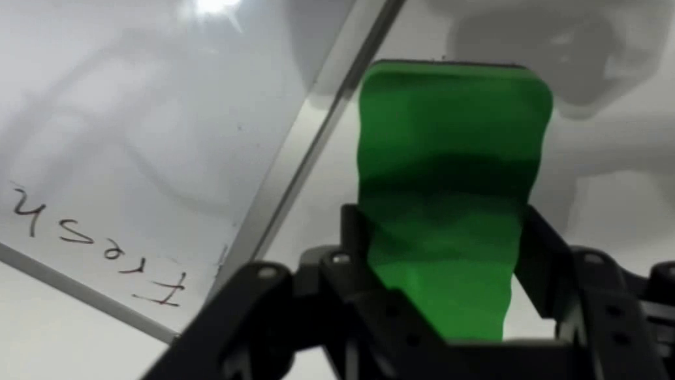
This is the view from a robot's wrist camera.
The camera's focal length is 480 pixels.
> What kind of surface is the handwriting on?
It's on a glossy whiteboard with a metal frame.
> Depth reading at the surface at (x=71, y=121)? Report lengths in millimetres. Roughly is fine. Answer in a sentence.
The picture puts the surface at (x=71, y=121) at a depth of 244 millimeters.
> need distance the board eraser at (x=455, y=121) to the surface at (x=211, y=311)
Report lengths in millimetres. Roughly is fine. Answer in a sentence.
The segment joining the board eraser at (x=455, y=121) and the surface at (x=211, y=311) has a length of 84 millimeters.
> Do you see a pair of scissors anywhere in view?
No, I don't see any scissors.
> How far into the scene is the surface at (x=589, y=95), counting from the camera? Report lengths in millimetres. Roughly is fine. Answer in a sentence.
The distance from the camera to the surface at (x=589, y=95) is 192 millimeters.
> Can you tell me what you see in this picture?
I see my black gripper fingers around a green block that looks like a board eraser, with a metal-framed whiteboard bearing dark handwriting beside it.
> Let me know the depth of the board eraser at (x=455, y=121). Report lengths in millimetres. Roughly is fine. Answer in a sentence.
The board eraser at (x=455, y=121) lies at roughly 138 millimeters from the camera.
